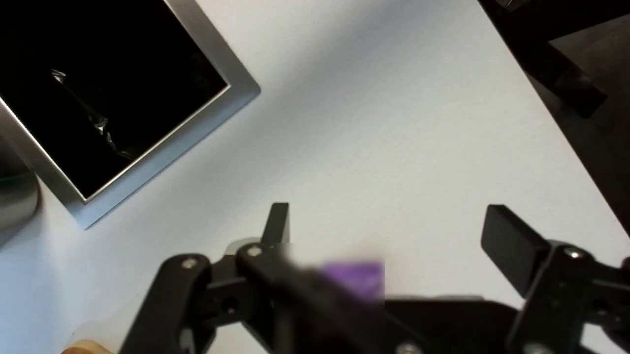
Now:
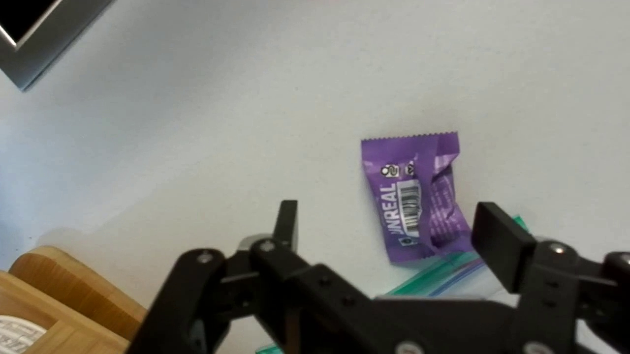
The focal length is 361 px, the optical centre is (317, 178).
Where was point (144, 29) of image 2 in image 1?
[176, 191]
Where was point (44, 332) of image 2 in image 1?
out of view
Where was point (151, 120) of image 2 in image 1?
[176, 248]
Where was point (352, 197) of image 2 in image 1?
hidden
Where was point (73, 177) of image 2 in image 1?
[114, 288]
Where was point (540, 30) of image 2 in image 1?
[429, 197]
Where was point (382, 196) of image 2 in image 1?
hidden
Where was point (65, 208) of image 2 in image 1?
[105, 311]
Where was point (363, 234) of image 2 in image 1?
hidden
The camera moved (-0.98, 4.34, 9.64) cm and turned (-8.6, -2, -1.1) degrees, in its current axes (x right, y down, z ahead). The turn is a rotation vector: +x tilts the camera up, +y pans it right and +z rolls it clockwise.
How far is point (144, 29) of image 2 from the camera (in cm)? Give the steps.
Same point in image 1: (176, 191)
Lens distortion: small
With the camera's turn undone = (176, 191) rotated by (8.6, 2, 1.1) degrees = (190, 134)
Parallax in y = 134 - 29 = 105 px
Pixels from centre = 134 - 178 = -44 px
Depth = (focal length * move down - pixels from centre * move ahead) / parallax = (361 * 4.34 - (-44) * 9.64) / 105 = (1566.74 - (-424.16)) / 105 = 1990.9 / 105 = 19.0 cm
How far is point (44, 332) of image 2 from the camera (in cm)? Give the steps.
Same point in image 1: out of view, so can't triangulate
Depth: about 21.8 cm
